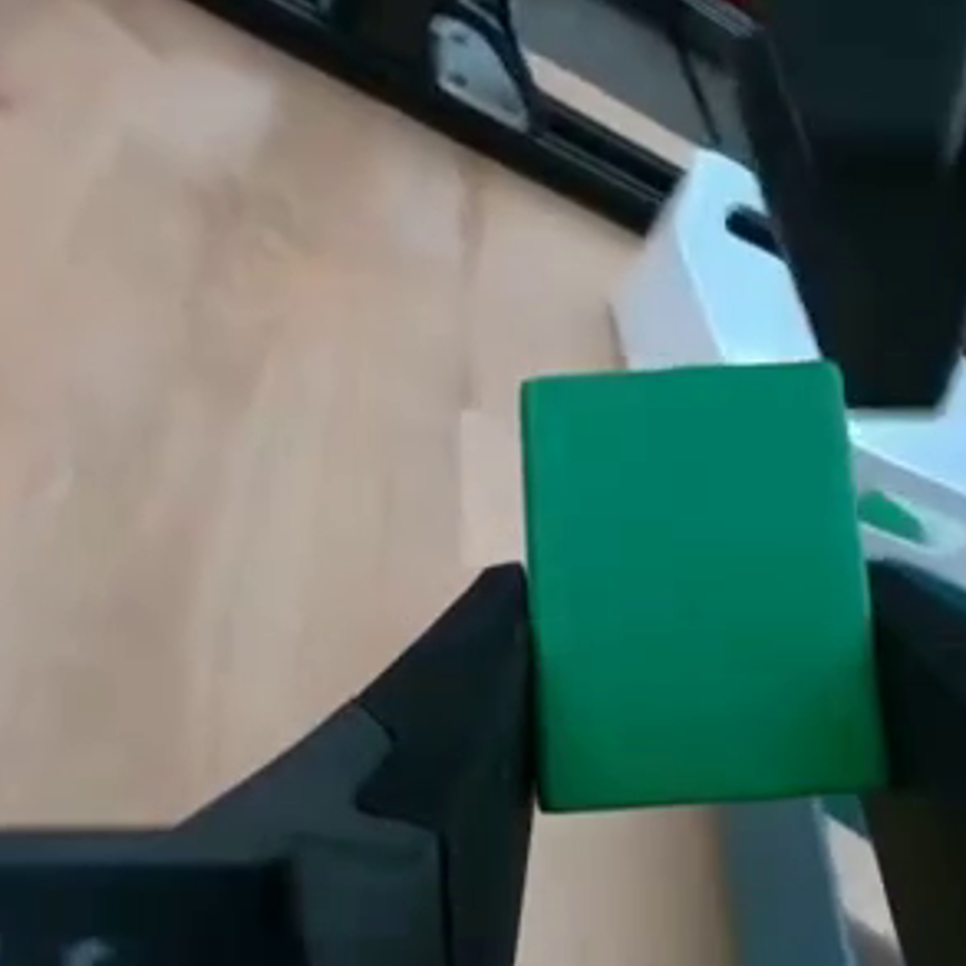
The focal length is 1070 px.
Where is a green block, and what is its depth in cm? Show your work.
Position in the image: (703, 624)
Endpoints: (687, 372), (713, 800)
Span in pixels = √((713 − 687)² + (800 − 372)²) = 429 px
Real span ≈ 3.6 cm
Distance = focal length × real span ÷ span in pixels = 1070 × 3.6 ÷ 429 = 9.0 cm
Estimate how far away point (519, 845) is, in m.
0.09
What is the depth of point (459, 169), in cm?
50.8
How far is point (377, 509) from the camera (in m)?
0.32
